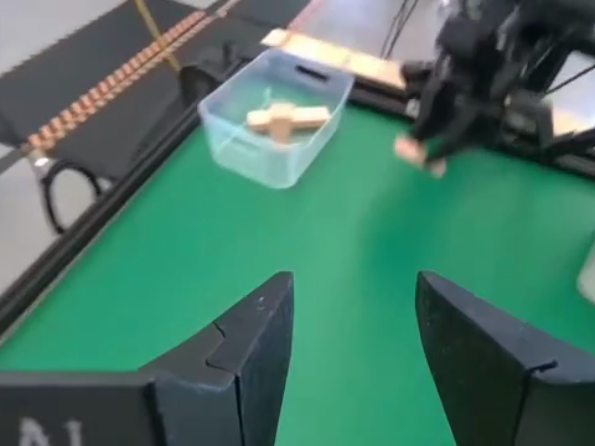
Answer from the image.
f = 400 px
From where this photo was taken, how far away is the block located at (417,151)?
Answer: 418 millimeters
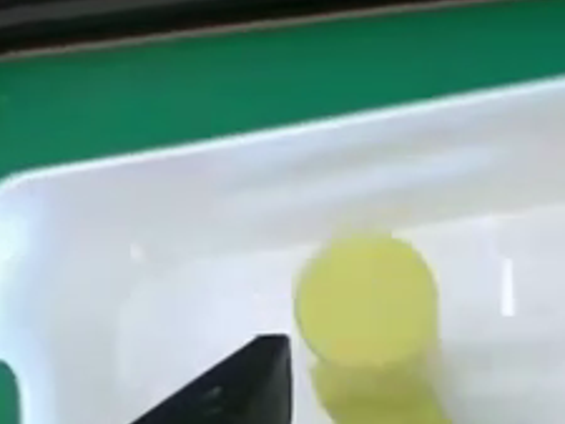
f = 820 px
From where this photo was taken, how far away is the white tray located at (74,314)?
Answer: 248 millimeters
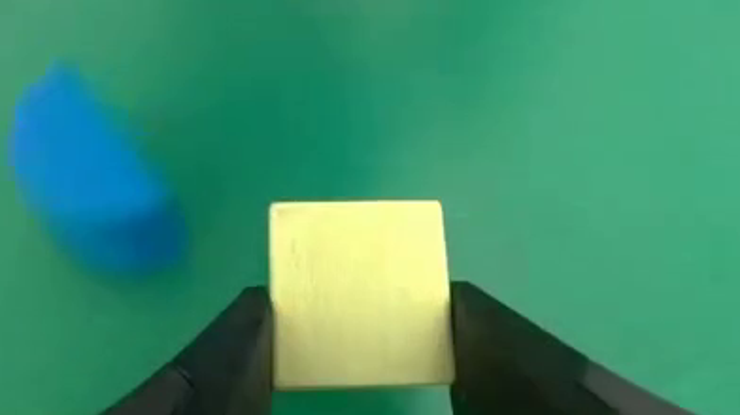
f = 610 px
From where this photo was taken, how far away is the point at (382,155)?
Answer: 156 millimeters
